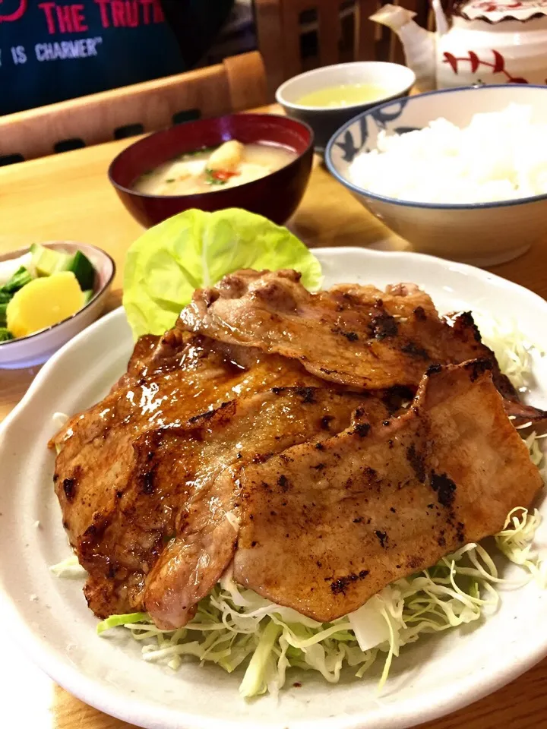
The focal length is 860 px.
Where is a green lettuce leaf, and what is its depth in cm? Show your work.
Pixel: (203, 261)
Opposite edges: (124, 285), (292, 234)
Size in the image = √((292 - 124)² + (285 - 234)²) = 176 px
Physical size ≈ 8.6 cm
Distance = focal length · physical size / size in the image = 860 · 8.6 / 176 = 42.0 cm
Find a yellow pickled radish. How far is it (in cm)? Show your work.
Pixel: (44, 303)
Opposite edges: (7, 324), (78, 284)
Size in the image = √((78 - 7)² + (324 - 284)²) = 81 px
Physical size ≈ 4.1 cm
Distance = focal length · physical size / size in the image = 860 · 4.1 / 81 = 43.5 cm
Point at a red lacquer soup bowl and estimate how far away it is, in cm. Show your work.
Pixel: (213, 134)
Opposite edges: (110, 178), (311, 158)
Size in the image = √((311 - 110)² + (178 - 158)²) = 202 px
Physical size ≈ 11.3 cm
Distance = focal length · physical size / size in the image = 860 · 11.3 / 202 = 48.1 cm
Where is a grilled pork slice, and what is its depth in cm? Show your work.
Pixel: (175, 464)
Opposite edges: (79, 555), (289, 361)
Size in the image = √((289 - 79)² + (555 - 361)²) = 286 px
Physical size ≈ 10.4 cm
Distance = focal length · physical size / size in the image = 860 · 10.4 / 286 = 31.3 cm
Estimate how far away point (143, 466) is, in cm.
31.3
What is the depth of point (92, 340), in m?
0.404
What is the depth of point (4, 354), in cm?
41.3
